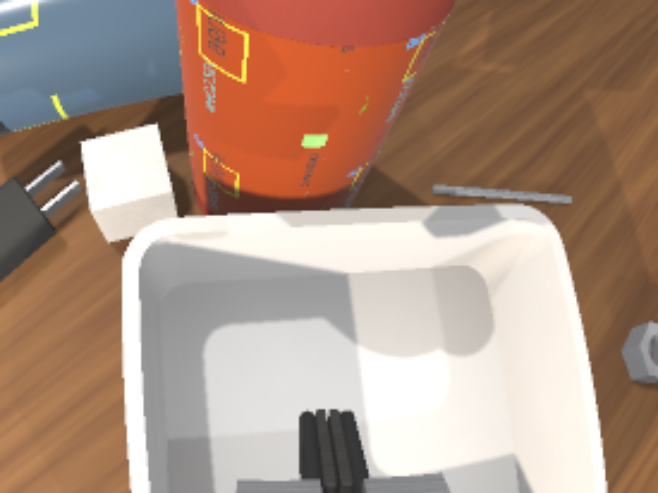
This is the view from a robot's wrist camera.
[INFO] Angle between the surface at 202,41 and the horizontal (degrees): 90 deg
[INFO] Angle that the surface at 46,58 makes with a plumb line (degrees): 33 deg
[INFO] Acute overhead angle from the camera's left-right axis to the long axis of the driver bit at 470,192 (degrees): 3 deg
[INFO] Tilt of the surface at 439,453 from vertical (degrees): 90 deg
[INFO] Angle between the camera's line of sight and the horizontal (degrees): 66 deg
